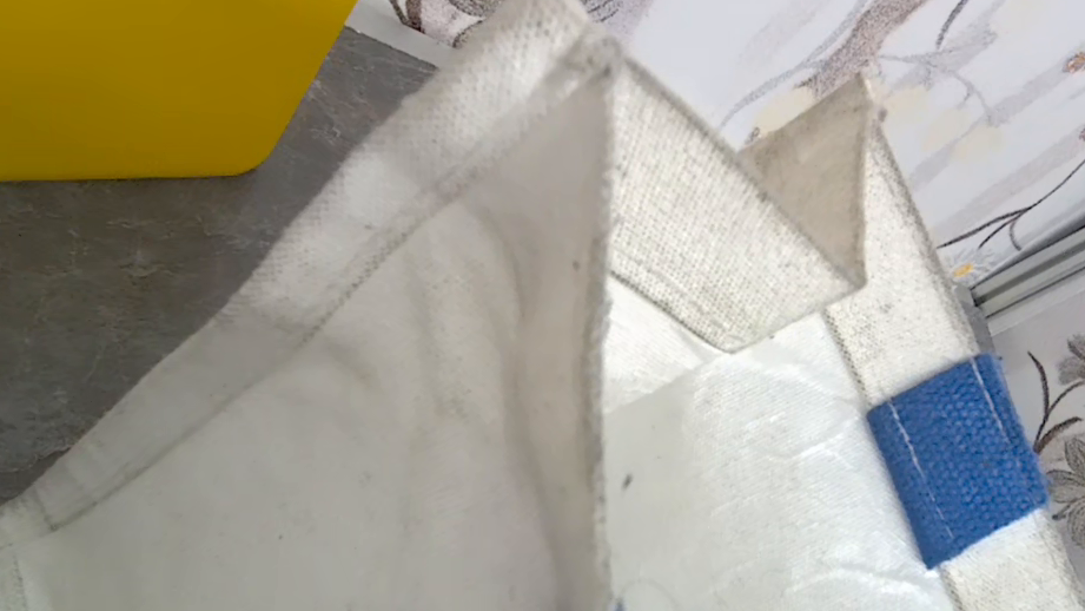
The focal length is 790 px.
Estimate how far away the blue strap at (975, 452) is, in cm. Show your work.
True span ~ 3.6 cm
Edges: (895, 486), (1023, 433)
Span in pixels = sqrt((1023 - 895)**2 + (486 - 433)**2) = 139 px
Distance = focal length * true span / span in pixels = 790 * 3.6 / 139 = 20.5 cm
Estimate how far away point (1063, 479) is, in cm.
77.8
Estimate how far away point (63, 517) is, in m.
0.212
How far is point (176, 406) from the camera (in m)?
0.178
